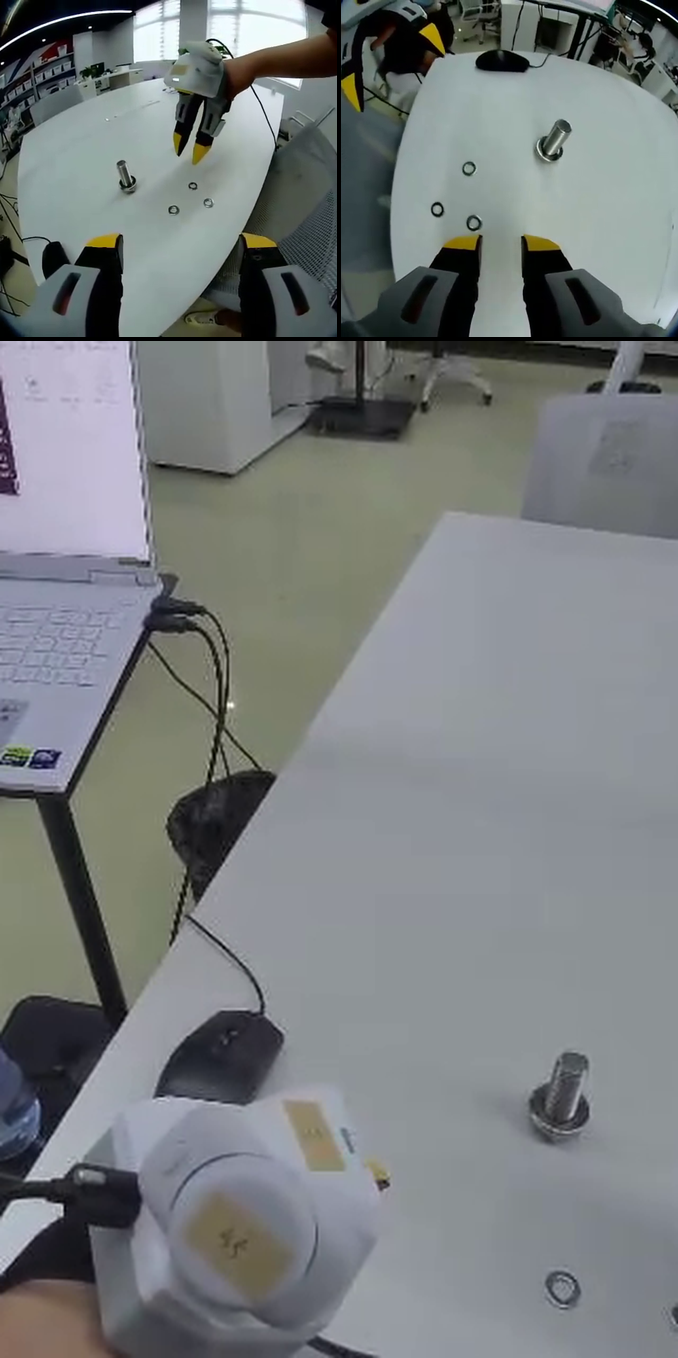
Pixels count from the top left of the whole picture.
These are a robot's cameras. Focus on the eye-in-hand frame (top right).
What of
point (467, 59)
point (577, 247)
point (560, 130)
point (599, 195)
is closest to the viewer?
point (560, 130)

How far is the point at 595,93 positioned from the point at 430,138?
0.334 m

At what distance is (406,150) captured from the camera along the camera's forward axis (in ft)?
0.611

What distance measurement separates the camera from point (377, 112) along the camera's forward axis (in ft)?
0.509

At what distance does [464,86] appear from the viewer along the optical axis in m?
0.235

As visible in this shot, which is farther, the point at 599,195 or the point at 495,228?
the point at 599,195

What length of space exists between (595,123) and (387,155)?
35.8 cm

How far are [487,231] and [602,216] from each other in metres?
0.159

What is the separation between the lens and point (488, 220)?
0.540ft

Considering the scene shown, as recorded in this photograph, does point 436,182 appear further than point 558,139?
Yes

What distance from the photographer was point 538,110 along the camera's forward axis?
0.734 ft

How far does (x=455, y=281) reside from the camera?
5.0 cm

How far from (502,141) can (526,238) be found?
5.36 inches

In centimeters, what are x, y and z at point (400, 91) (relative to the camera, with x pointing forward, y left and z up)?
(60.5, 61.5, 45.6)

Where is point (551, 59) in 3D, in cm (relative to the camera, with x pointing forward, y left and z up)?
(29.0, -11.1, 26.9)

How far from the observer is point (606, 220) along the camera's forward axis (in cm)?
17.3

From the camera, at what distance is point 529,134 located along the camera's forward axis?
8.14 inches
